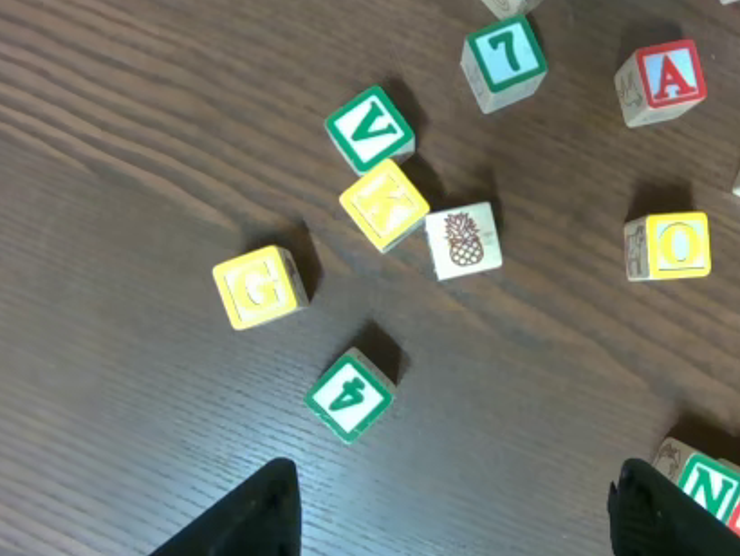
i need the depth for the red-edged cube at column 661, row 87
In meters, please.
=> It's roughly 0.271 m from the lens.
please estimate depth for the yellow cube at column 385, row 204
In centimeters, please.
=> It's 26.3 cm away.
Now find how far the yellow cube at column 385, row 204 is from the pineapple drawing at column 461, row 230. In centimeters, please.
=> It comes to 3.6 cm.
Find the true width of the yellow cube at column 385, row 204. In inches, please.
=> 1.2 in, roughly.
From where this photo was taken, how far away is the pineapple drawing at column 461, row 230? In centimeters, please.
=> I'd estimate 26.4 cm.
